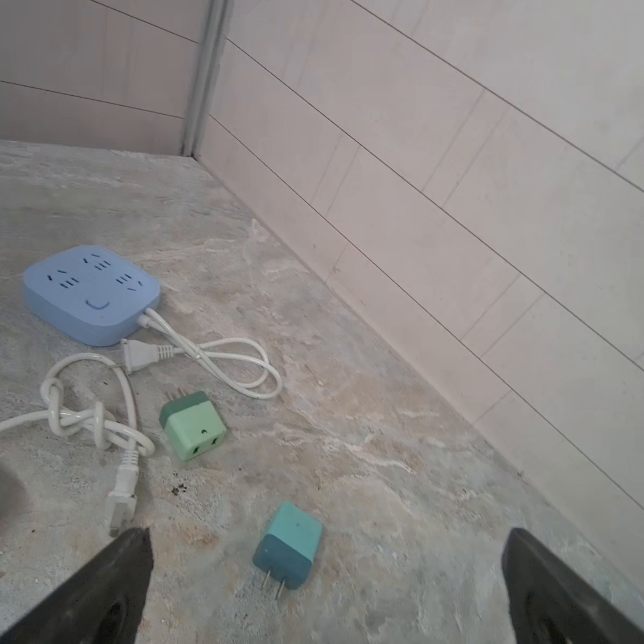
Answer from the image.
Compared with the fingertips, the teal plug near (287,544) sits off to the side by 0.02 meters left.
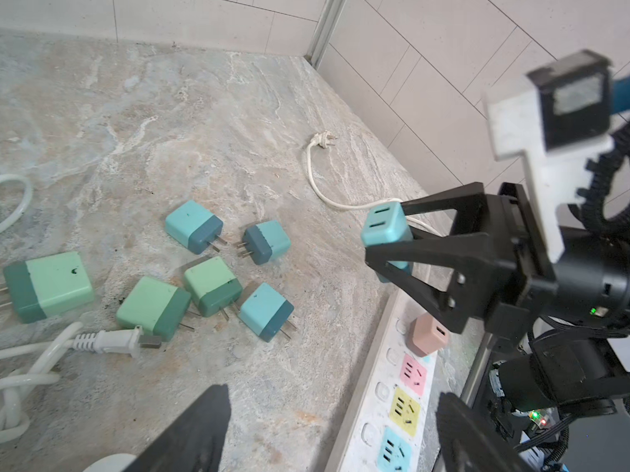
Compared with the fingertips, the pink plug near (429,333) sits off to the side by 0.11 meters right.
